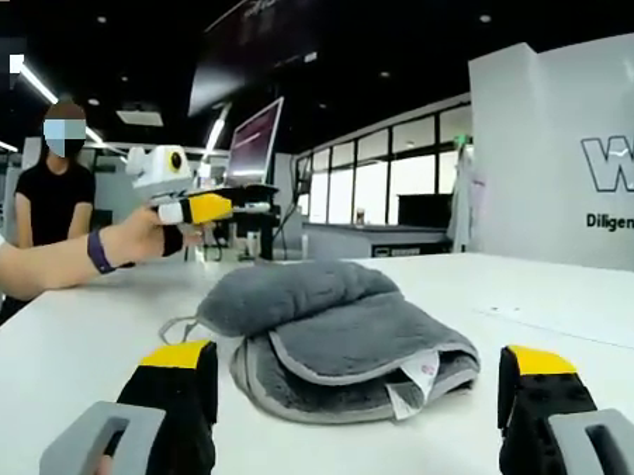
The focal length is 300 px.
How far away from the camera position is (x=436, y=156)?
12.516ft

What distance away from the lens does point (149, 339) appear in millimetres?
237

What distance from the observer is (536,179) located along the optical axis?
2.020m

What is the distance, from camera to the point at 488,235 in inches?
95.15

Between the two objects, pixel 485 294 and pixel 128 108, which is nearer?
pixel 485 294

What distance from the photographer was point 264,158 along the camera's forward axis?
62.9 cm

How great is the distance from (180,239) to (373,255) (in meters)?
2.009

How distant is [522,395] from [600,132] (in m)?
2.725

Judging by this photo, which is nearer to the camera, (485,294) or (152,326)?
(152,326)

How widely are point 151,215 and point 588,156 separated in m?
2.758

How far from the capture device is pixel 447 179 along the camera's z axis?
3670mm

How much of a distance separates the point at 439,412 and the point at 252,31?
2.819ft

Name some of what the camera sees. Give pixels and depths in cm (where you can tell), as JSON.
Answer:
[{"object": "grey folded towel", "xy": [335, 333], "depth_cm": 21.4}, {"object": "white table", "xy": [616, 382]}, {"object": "white label", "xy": [416, 380], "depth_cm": 15.6}]

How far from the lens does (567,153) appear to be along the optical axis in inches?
69.50

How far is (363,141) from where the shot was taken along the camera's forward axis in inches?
205.26

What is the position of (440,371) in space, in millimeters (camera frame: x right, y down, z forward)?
(78, 90, 170)

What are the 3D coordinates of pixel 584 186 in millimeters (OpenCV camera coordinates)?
(2132, -373, 1662)

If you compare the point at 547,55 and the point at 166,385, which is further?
the point at 547,55
